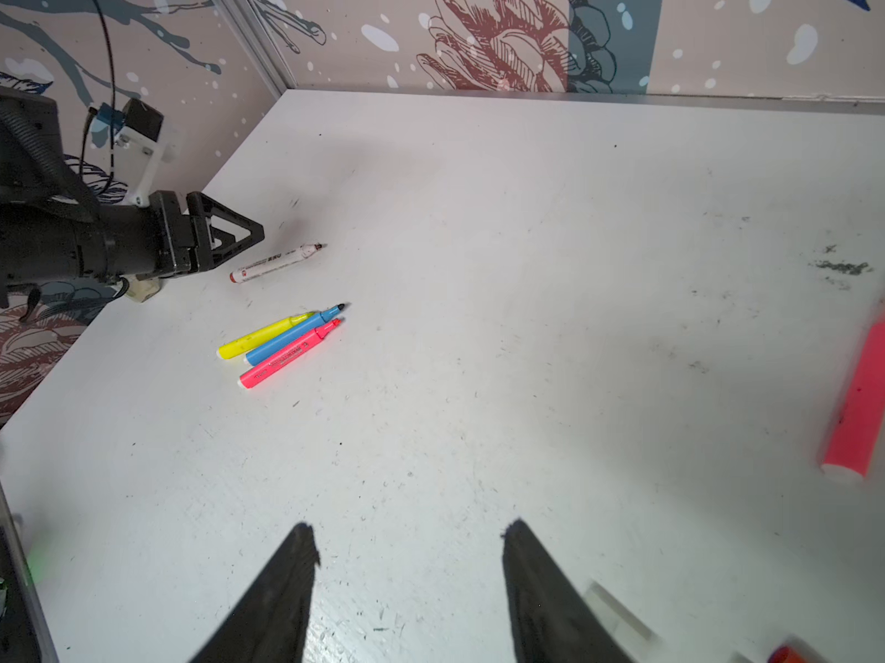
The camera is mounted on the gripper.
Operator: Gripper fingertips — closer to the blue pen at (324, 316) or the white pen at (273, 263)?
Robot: The blue pen.
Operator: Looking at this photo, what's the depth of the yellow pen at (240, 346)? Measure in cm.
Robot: 41.1 centimeters.
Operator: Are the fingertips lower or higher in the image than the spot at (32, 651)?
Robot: Higher.
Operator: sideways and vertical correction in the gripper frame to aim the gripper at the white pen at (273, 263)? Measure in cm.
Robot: 16.3 centimeters to the left; 5.6 centimeters down.
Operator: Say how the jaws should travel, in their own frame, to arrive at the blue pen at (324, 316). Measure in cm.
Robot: 8.5 centimeters to the left; 8.0 centimeters down; 29.2 centimeters forward.
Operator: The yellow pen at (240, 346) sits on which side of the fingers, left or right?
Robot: Left.
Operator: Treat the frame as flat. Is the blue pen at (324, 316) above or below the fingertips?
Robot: Above.
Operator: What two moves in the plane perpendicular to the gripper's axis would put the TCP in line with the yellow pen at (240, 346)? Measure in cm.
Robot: 18.3 centimeters to the left; 11.7 centimeters down.
